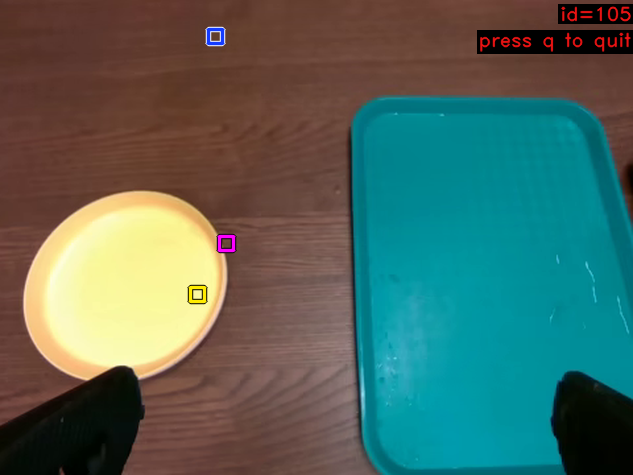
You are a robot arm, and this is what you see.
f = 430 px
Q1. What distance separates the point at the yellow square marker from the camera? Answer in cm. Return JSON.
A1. {"value_cm": 42.5}

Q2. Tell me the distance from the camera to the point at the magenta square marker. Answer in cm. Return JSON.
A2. {"value_cm": 45.8}

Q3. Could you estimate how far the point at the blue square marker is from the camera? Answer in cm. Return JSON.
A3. {"value_cm": 56.1}

